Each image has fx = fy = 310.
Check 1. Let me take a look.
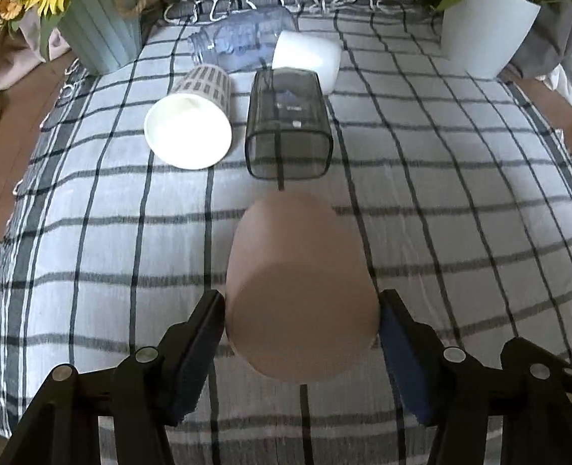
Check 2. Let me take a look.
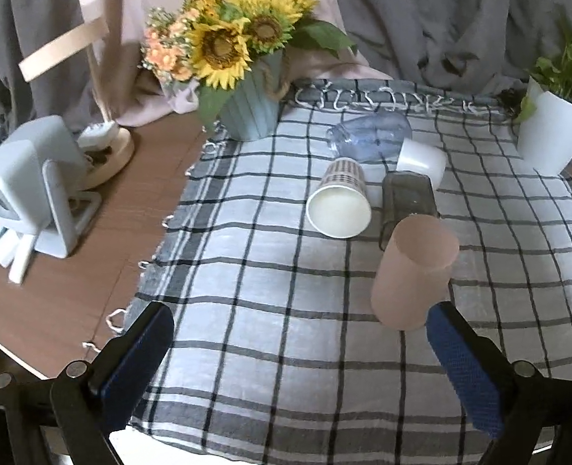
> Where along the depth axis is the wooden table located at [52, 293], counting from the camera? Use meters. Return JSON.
{"estimate_m": 0.371}
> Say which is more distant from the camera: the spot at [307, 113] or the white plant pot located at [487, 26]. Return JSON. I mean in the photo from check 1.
{"estimate": "white plant pot located at [487, 26]"}
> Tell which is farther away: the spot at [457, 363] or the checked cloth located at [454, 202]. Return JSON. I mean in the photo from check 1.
{"estimate": "checked cloth located at [454, 202]"}
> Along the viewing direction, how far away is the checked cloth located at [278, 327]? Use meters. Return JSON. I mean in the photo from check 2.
{"estimate_m": 0.315}
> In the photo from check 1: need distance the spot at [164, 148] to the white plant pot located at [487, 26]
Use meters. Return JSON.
{"estimate_m": 0.434}
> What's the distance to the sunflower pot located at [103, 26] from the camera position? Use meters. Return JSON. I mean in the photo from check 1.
{"estimate_m": 0.287}
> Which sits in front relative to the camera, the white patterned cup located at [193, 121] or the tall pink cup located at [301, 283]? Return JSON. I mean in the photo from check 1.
{"estimate": "tall pink cup"}
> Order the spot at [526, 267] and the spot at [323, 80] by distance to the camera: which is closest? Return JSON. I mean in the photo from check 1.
{"estimate": "spot at [526, 267]"}
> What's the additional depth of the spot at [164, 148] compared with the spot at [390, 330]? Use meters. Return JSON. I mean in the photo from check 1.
{"estimate_m": 0.157}
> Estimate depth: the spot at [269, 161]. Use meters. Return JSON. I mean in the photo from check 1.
{"estimate_m": 0.274}
